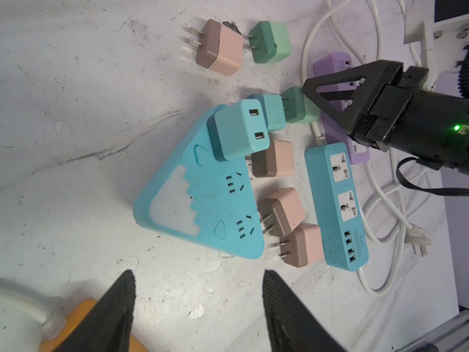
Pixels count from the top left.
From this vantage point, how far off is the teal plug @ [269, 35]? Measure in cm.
25.7 centimeters
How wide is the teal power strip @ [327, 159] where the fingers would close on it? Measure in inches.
2.2 inches
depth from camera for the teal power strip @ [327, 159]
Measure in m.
0.273 meters
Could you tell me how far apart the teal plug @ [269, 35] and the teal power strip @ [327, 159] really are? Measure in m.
0.165 meters
